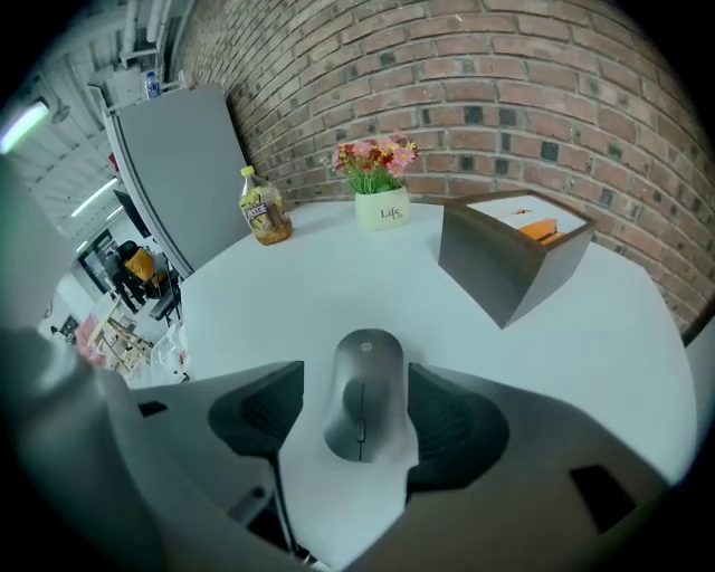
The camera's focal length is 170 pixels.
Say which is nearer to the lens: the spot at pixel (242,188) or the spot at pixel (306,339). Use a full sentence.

Between the spot at pixel (242,188) and the spot at pixel (306,339), the lens is nearest to the spot at pixel (306,339).

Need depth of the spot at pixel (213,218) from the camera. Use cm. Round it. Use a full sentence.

The camera depth at the spot at pixel (213,218) is 64 cm.

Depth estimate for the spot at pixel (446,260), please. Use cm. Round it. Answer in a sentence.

The camera's distance to the spot at pixel (446,260) comes out to 21 cm.

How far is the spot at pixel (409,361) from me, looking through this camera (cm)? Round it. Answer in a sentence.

The camera's distance to the spot at pixel (409,361) comes out to 15 cm.

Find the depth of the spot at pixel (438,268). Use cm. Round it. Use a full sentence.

The camera is separated from the spot at pixel (438,268) by 23 cm.

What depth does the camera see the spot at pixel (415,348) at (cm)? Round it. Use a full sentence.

The range from the camera to the spot at pixel (415,348) is 16 cm.

